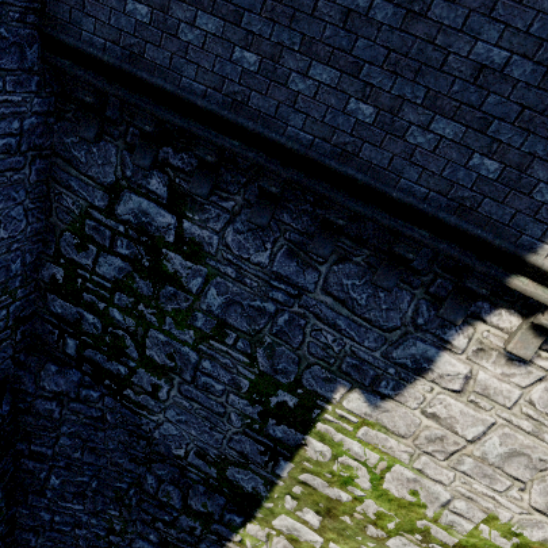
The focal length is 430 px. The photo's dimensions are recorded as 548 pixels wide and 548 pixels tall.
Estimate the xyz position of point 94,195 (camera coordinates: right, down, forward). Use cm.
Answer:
(-305, -130, 723)

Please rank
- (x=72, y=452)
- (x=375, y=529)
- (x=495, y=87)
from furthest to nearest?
(x=72, y=452)
(x=375, y=529)
(x=495, y=87)

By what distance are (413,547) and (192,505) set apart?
179 inches

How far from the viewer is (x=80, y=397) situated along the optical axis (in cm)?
892

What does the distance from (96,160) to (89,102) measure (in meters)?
1.00

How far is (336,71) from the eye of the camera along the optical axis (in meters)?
5.05

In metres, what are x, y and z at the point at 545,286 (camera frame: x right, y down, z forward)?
(3.26, 0.17, 5.37)

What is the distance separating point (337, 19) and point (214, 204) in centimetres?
294

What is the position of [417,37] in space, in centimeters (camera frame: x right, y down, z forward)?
(148, -245, 472)

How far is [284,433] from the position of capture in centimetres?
795

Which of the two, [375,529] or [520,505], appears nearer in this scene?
[520,505]

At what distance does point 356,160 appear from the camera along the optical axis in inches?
210

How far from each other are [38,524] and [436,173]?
11407 millimetres

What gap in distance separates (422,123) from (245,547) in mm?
9016

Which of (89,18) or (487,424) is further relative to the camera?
(487,424)

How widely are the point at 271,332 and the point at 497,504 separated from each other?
4683mm

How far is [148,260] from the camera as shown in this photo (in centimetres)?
740

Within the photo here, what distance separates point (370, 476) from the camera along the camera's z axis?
773 centimetres

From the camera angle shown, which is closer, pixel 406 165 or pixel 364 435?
pixel 406 165

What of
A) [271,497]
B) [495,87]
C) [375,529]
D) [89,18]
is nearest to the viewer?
[495,87]

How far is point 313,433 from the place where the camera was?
7743 millimetres

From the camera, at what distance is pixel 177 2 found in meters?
5.27

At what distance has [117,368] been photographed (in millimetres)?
8626
